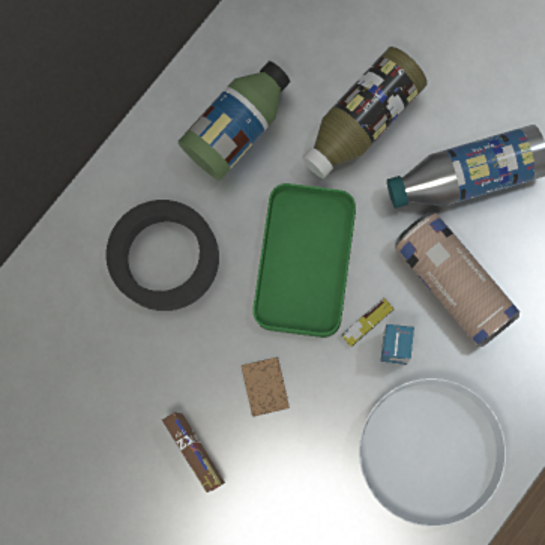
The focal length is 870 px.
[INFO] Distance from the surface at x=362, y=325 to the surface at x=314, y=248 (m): 0.09 m
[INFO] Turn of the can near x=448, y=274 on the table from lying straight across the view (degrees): 52 degrees
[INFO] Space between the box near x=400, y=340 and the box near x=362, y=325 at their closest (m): 0.01 m
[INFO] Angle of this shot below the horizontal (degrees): 78 degrees
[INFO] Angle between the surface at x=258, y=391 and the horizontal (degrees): 0 degrees
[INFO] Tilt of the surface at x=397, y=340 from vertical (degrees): 90 degrees
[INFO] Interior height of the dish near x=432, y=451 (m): 0.03 m
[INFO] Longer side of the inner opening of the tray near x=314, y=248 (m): 0.14 m
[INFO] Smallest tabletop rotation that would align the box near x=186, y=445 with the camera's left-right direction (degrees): 58 degrees
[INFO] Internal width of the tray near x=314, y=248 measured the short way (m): 0.08 m
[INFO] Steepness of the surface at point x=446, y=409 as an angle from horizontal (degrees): 0 degrees
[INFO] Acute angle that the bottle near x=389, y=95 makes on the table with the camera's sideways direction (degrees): 47 degrees
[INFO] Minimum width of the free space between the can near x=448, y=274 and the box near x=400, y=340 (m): 0.04 m
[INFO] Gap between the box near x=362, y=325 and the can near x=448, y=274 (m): 0.04 m
